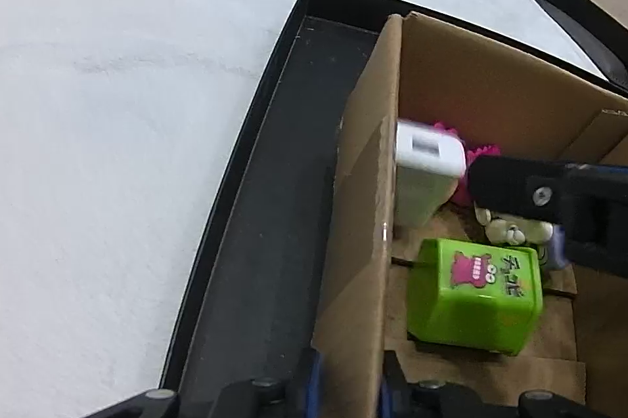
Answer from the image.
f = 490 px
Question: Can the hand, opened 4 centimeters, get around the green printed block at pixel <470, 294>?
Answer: nope

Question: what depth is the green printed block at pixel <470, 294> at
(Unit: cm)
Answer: 19.2

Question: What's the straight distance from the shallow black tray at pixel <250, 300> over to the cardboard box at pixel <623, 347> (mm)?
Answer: 178

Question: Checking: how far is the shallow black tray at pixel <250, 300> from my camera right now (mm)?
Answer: 223

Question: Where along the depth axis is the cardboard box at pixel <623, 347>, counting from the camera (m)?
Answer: 0.202

